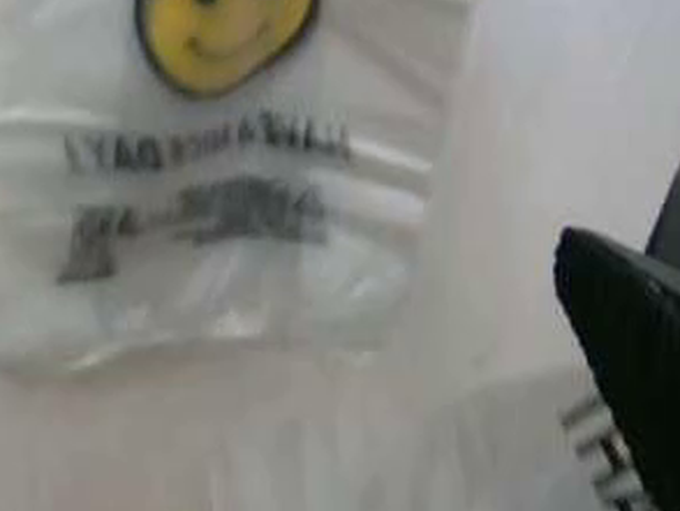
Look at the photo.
Which is the more faraway one, the spot at 109,42 or the spot at 540,304?
The spot at 540,304

Between the spot at 621,204 and the spot at 262,361, what's the distance? No need to be exact.
0.37 meters

From the camera, how far is the spot at 579,213? No need to be exact.
0.74 meters

